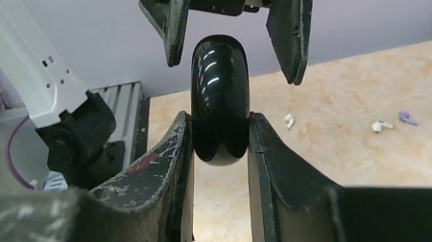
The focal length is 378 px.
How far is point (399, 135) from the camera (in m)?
0.567
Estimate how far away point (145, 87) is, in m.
0.836
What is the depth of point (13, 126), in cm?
72.7
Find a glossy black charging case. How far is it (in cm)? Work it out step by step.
Location: (220, 95)
Edges: (191, 99), (248, 99)
Size in pixels = 248 - 191 = 57 px
True size ~ 1.9 cm
Distance from the camera = focal length * true size / size in pixels = 378 * 1.9 / 57 = 12.6 cm
